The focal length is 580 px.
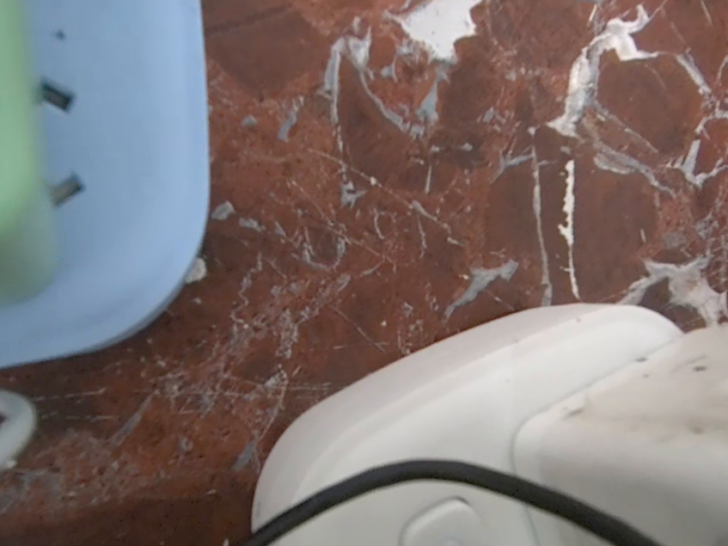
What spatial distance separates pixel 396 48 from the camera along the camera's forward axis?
0.440 ft

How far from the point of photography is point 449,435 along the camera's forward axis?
0.312 ft

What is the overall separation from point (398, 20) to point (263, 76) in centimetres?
3.4

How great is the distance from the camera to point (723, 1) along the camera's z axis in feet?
0.559

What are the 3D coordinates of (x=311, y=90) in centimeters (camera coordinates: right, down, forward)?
(-1.1, -3.5, 12.6)

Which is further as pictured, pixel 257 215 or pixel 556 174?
pixel 556 174

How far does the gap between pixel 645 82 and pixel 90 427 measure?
15.5 centimetres

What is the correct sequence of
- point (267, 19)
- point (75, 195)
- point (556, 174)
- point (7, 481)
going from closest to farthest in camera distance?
point (75, 195)
point (7, 481)
point (267, 19)
point (556, 174)

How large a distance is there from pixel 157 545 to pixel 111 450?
0.78 inches

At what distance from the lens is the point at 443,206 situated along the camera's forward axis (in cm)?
13.5

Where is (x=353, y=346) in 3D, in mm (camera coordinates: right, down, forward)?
(-2, 15, 125)

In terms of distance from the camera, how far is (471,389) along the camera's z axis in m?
0.096

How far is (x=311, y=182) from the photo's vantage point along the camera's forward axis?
0.125 meters

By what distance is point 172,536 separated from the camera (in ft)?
0.358

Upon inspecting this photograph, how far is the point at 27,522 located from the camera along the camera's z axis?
0.101 m

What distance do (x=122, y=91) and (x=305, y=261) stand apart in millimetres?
50

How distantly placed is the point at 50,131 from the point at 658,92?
0.483 feet

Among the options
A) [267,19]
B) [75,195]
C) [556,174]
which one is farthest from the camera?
[556,174]

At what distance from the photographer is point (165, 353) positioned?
0.366ft

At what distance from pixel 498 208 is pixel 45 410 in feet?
0.343

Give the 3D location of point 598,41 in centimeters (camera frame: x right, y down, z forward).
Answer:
(5.9, -5.4, 15.4)

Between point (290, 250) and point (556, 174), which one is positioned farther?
point (556, 174)
